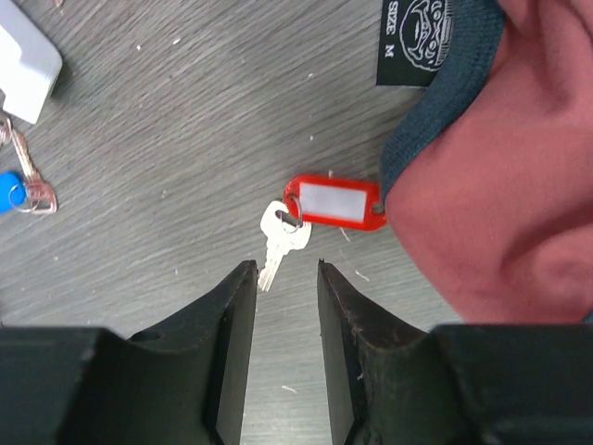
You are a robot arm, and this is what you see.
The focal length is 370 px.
To reach the dull red cloth near (491, 208), the hand has to go right.
To reach the red-and-white tag near (330, 201), the hand has to go right.
To reach the blue-tagged key near (13, 194), the hand has to go left.
The red-and-white tag near (330, 201) appears at a camera distance of 15.9 cm.
Projected onto the approach axis, the distance from the fingertips to the blue-tagged key near (13, 194) comes to 8.2 cm.
